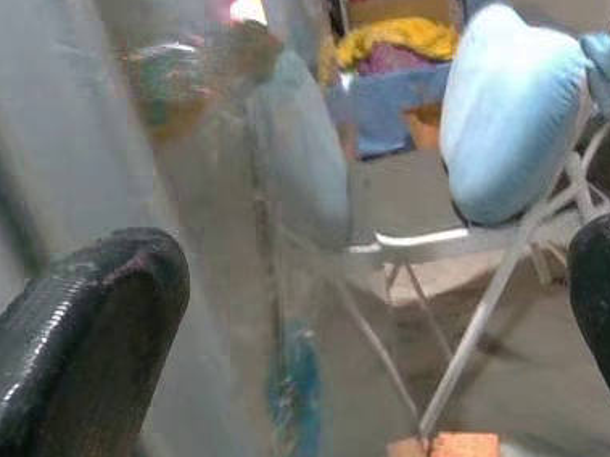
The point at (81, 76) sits 17.0 cm from the camera.
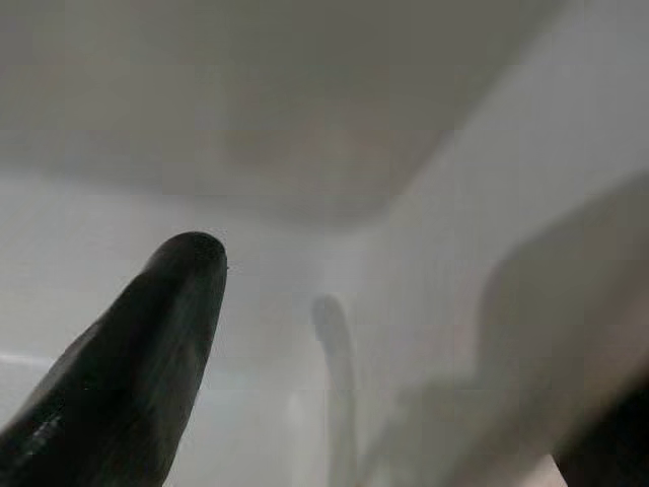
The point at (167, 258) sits 8.3 cm from the camera.
